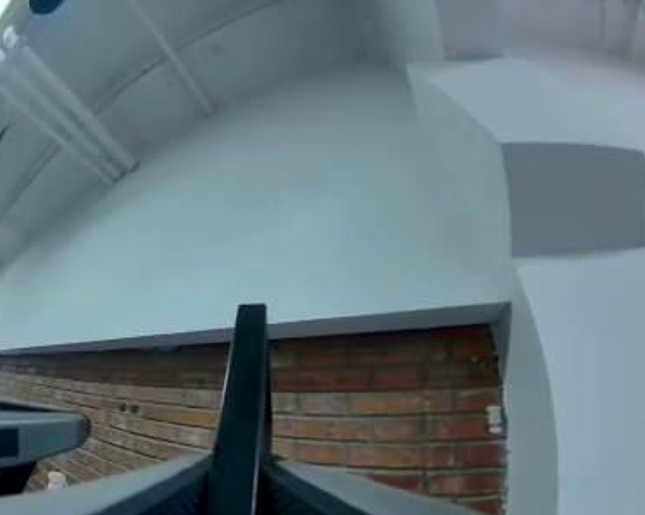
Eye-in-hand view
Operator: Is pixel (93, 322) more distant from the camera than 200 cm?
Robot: Nope
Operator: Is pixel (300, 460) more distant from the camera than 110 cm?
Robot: Nope
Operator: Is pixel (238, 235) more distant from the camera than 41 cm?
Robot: Yep
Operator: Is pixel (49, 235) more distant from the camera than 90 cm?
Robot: Yep
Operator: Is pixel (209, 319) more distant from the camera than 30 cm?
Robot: Yep
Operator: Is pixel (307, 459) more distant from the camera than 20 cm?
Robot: Yep
